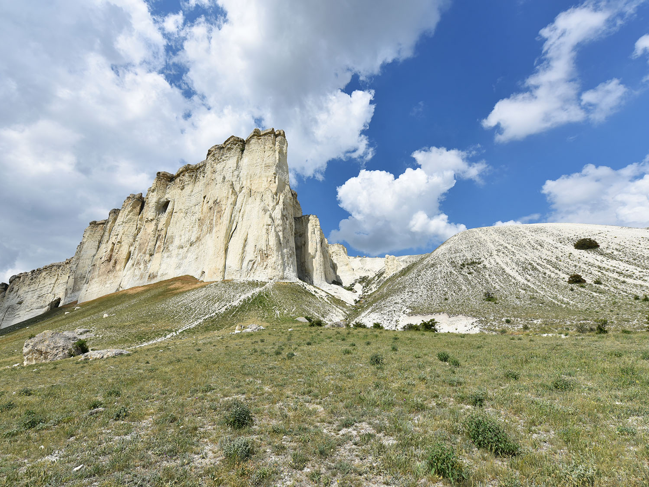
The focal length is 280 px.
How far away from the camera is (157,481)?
571 cm

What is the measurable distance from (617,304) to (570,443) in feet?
123

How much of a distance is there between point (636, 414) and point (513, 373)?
420 centimetres

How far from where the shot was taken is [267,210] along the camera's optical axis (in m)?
65.3

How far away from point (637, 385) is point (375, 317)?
34.7 metres

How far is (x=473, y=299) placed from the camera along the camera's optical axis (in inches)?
1653

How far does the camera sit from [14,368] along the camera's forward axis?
21022mm

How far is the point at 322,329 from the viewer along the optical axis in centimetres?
3379

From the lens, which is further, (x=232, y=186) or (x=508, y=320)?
(x=232, y=186)

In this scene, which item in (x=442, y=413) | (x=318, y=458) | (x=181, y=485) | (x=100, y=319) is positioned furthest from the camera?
(x=100, y=319)

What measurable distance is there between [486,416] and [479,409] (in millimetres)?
1449

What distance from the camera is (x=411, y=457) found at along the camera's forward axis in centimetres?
628

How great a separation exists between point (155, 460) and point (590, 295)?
155ft

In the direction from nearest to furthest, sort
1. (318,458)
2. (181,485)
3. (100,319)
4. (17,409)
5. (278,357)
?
(181,485) < (318,458) < (17,409) < (278,357) < (100,319)

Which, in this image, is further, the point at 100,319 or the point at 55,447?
the point at 100,319

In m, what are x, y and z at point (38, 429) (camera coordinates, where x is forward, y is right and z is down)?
(8.43, -8.92, 5.79)

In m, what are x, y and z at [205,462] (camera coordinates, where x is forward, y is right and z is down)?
(6.50, -2.82, 5.14)

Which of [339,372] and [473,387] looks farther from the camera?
[339,372]

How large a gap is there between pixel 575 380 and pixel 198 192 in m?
83.5

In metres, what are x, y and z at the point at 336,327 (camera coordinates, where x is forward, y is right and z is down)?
(38.33, 1.45, 11.39)

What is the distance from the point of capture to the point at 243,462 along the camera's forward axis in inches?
248

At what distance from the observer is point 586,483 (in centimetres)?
512

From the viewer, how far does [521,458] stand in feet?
19.7
